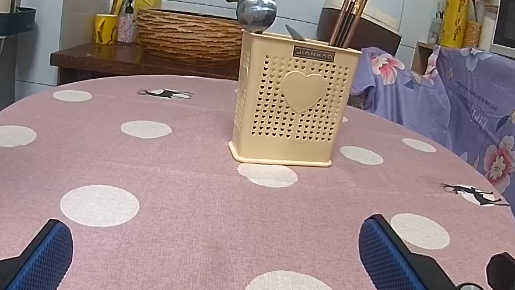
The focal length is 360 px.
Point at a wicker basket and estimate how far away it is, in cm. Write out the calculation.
Pixel: (193, 38)
Opposite edges: (185, 61), (191, 12)
Apparent span = sqrt((191 - 185)^2 + (61 - 12)^2) = 49 px
Actual span ≈ 13.7 cm
Depth = focal length * actual span / apparent span = 360 * 13.7 / 49 = 100.7 cm
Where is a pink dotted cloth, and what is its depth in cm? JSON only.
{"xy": [216, 288], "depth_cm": 22.5}
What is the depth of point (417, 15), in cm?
129.4
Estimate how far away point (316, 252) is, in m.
0.277
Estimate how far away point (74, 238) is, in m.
0.251
